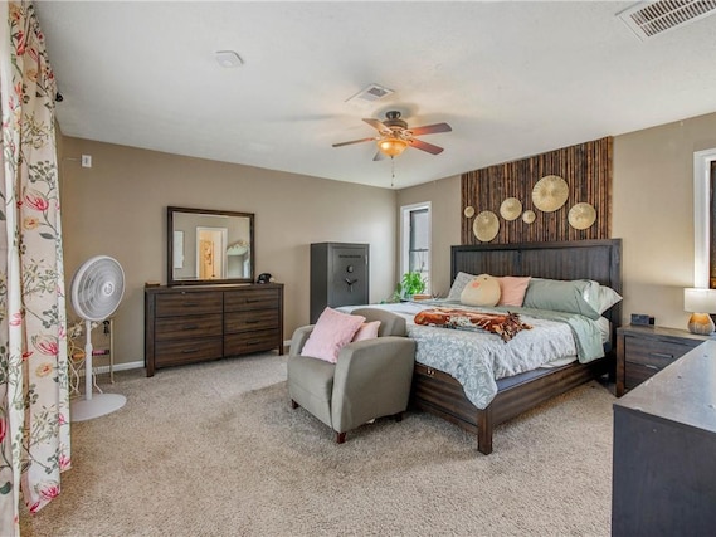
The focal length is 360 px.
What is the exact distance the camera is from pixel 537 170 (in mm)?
4430

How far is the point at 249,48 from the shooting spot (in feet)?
7.38

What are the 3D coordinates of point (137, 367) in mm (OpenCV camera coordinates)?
(-2548, 1149, 4195)

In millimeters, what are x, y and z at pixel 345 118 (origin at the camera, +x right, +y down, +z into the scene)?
(-116, -1379, 3319)

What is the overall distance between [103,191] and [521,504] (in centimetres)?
473

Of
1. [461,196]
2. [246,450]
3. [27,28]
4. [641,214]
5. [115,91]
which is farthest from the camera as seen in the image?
[461,196]

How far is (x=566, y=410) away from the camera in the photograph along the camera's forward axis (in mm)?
2968

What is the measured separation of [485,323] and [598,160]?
2.53m

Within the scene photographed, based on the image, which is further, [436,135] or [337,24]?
[436,135]

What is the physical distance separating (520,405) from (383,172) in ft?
12.1

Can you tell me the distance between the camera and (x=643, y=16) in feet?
6.38

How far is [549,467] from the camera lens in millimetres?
2164

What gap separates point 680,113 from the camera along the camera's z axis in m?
3.18

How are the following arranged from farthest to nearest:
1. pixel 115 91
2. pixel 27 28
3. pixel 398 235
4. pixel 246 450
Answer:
pixel 398 235, pixel 115 91, pixel 246 450, pixel 27 28

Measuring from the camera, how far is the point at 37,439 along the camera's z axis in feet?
6.09

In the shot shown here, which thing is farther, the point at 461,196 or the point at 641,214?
the point at 461,196

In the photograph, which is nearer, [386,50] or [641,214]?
[386,50]

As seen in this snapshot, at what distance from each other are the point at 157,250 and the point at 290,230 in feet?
5.74

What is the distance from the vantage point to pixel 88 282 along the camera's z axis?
303 cm

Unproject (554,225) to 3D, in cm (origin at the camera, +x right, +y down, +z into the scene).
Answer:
(235, -51, 430)

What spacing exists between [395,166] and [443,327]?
2.80 m

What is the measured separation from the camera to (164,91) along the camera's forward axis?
2825 millimetres

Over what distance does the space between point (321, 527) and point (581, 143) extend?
4.38 meters
